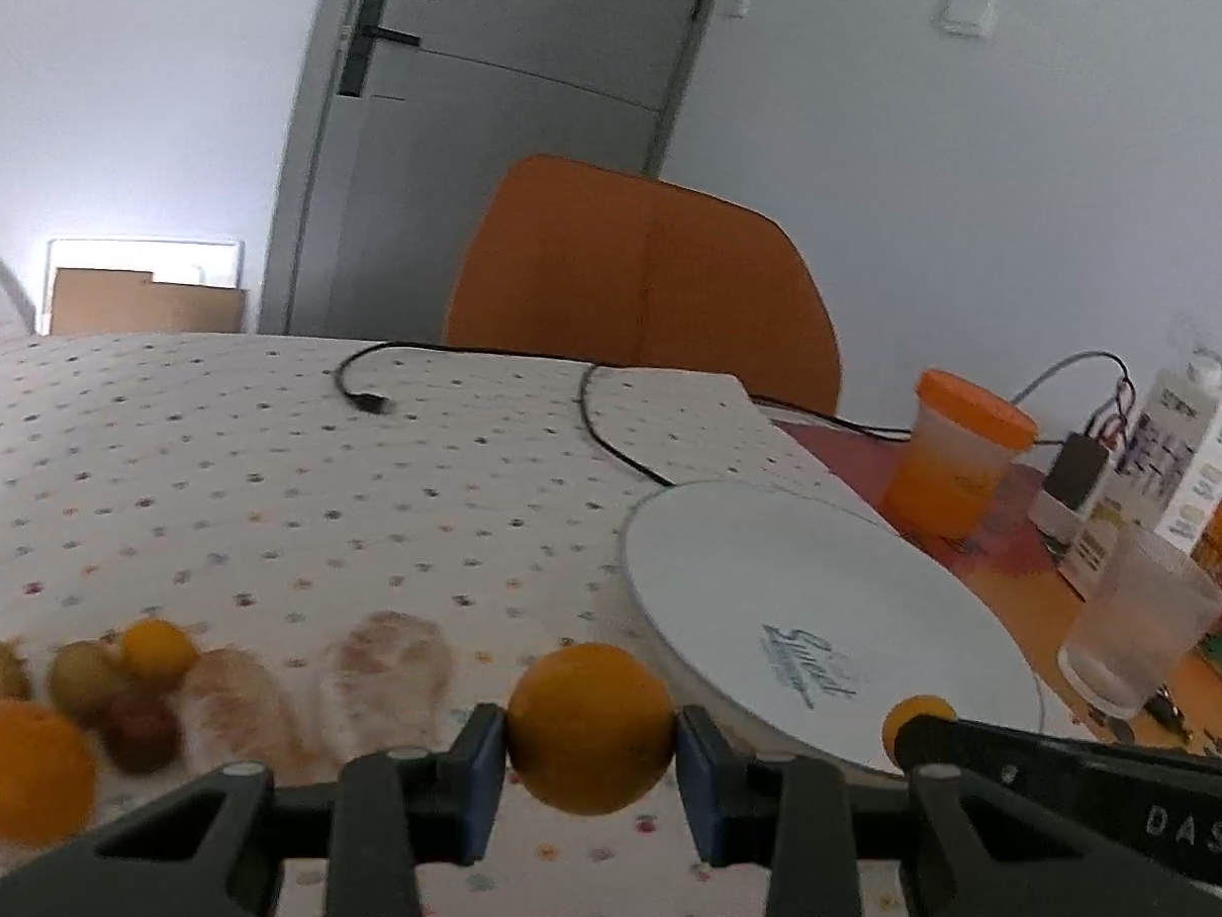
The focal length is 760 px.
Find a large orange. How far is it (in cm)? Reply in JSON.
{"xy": [591, 729], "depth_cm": 13.8}
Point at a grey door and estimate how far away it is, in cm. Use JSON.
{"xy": [493, 112], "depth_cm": 145.9}
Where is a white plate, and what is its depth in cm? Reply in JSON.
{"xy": [817, 618], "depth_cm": 35.9}
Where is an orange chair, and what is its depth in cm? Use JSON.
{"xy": [645, 274], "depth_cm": 79.5}
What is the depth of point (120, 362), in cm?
39.5
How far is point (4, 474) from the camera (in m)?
0.28
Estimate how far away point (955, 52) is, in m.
0.91
